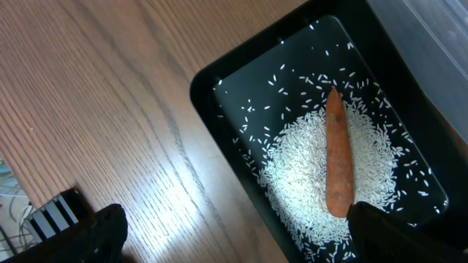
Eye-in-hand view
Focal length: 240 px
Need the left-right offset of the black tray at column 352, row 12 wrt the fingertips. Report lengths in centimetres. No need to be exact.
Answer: 12 centimeters to the right
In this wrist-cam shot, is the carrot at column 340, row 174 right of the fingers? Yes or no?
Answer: yes
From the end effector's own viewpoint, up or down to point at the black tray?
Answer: up
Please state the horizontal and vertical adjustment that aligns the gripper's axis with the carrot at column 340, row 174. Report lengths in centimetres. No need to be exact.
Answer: 10 centimeters to the right / 7 centimeters down
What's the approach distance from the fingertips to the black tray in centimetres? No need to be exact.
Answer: roughly 19 centimeters
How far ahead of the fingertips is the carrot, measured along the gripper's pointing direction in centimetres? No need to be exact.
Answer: roughly 12 centimeters
